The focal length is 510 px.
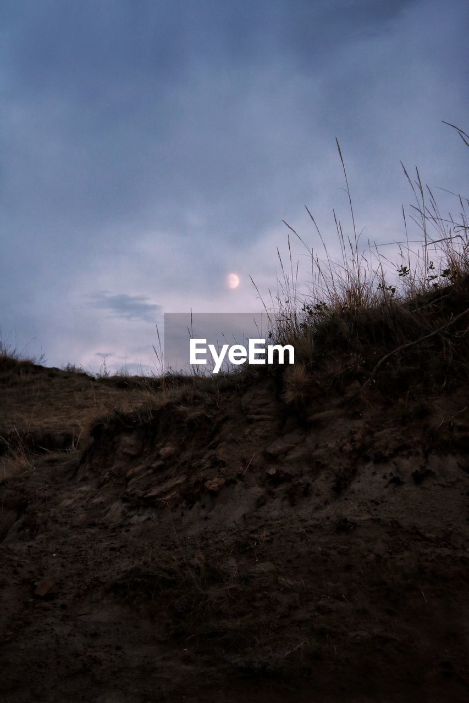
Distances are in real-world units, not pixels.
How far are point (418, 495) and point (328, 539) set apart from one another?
69 cm

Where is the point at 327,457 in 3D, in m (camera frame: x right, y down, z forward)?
(0.75, 0.85, 4.07)

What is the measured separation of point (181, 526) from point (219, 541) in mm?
562

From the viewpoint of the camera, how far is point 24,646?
10.2 ft

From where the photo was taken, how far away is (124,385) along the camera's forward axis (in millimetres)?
11797

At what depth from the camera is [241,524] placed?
3977mm

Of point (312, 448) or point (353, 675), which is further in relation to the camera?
point (312, 448)

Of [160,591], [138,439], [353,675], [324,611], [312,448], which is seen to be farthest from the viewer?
[138,439]

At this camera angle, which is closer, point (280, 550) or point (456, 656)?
point (456, 656)

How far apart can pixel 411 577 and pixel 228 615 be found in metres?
1.09

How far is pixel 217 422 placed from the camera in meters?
5.09

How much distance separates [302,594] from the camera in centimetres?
304

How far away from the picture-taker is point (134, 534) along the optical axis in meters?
4.46

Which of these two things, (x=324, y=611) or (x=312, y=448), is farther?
(x=312, y=448)

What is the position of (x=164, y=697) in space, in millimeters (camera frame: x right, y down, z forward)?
(-343, 1689, 2477)

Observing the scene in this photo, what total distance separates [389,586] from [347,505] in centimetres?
78

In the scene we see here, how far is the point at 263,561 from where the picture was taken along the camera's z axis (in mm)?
3426

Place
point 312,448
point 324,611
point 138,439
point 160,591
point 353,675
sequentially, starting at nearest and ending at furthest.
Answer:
point 353,675 < point 324,611 < point 160,591 < point 312,448 < point 138,439

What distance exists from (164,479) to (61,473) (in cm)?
201

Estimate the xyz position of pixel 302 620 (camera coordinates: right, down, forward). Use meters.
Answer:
(0.37, 1.49, 2.81)

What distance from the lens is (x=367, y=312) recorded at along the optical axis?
4.97 m

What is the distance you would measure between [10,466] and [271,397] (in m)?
3.64

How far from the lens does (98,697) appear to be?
2531 millimetres
